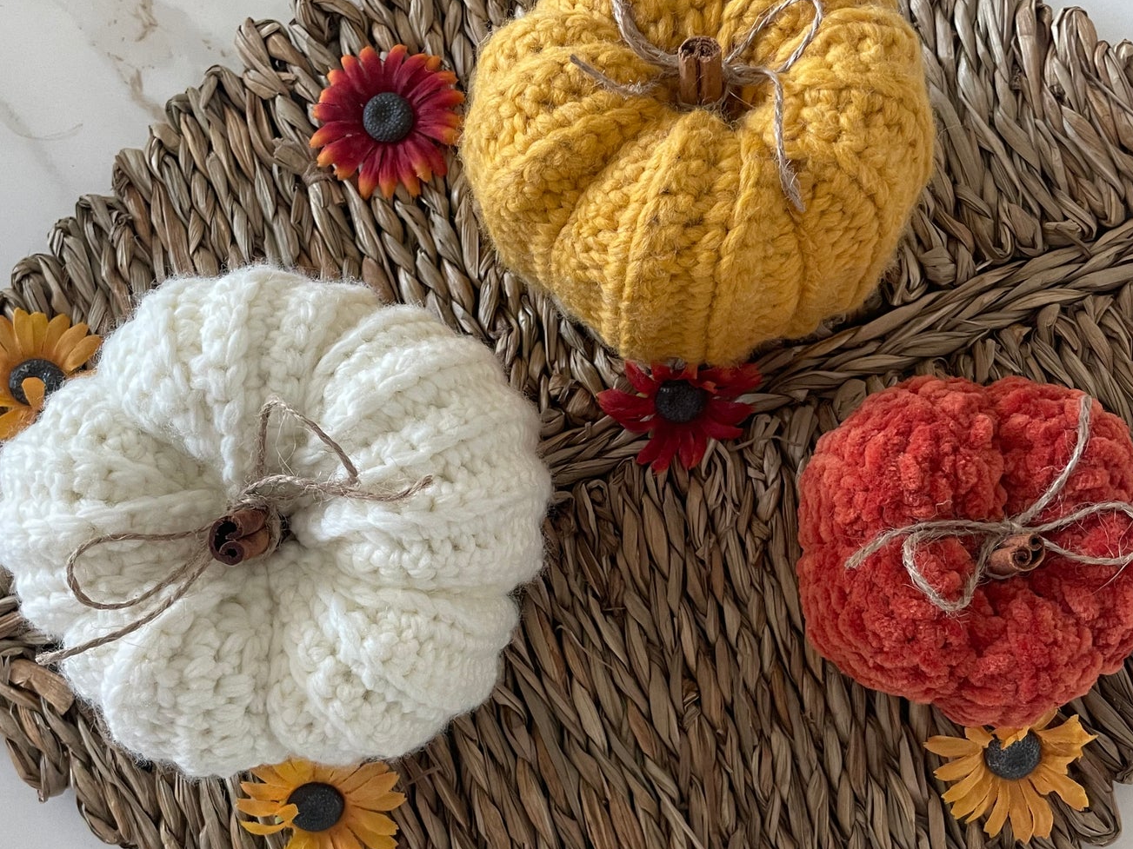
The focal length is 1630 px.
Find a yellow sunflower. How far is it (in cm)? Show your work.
Location: (323, 817)
Edge pixels: (236, 805), (396, 825)
Size in pixels = sqrt((396 - 236)**2 + (825 - 805)**2) = 161 px
Actual size ~ 4.6 cm
Distance = focal length * actual size / size in pixels = 1630 * 4.6 / 161 = 46.6 cm
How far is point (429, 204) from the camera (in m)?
0.484
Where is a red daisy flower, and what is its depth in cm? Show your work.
Location: (681, 408)
Edge pixels: (605, 414), (759, 385)
Size in pixels = sqrt((759 - 605)**2 + (414 - 385)**2) = 157 px
Actual size ~ 4.5 cm
Distance = focal length * actual size / size in pixels = 1630 * 4.5 / 157 = 46.7 cm
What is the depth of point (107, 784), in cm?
48.6
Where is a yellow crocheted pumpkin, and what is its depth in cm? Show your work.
Location: (699, 135)
Edge pixels: (488, 226), (917, 44)
Size in pixels = sqrt((917 - 488)**2 + (226 - 44)**2) = 466 px
Actual size ~ 11.6 cm
Distance = focal length * actual size / size in pixels = 1630 * 11.6 / 466 = 40.6 cm
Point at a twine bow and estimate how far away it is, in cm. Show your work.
Location: (227, 528)
Edge pixels: (39, 656), (347, 458)
Size in pixels = sqrt((347 - 39)**2 + (656 - 458)**2) = 366 px
Actual size ~ 8.9 cm
Distance = focal length * actual size / size in pixels = 1630 * 8.9 / 366 = 39.6 cm
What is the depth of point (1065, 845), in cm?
47.7
